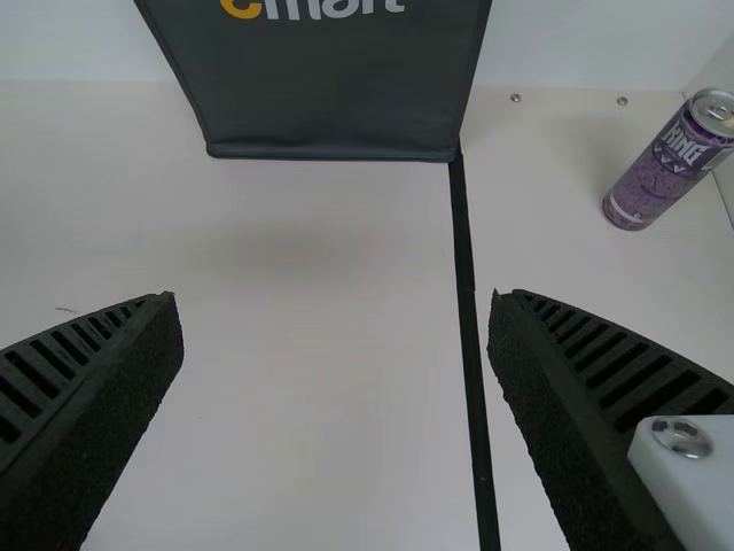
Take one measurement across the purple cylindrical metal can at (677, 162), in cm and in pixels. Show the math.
True size ~ 5.7 cm
Opposite edges: (654, 139), (697, 183)
Apparent size = sqrt((697 - 654)**2 + (183 - 139)**2) = 62 px
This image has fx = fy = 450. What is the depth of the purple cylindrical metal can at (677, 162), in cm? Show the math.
Depth = focal length * true size / apparent size = 450 * 5.7 / 62 = 41.4 cm
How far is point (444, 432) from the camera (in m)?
0.411
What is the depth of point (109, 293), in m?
0.464
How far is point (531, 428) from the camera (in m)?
0.090
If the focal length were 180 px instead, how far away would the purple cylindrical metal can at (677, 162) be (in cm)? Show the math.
Depth = focal length * true size / apparent size = 180 * 5.7 / 62 = 16.5 cm
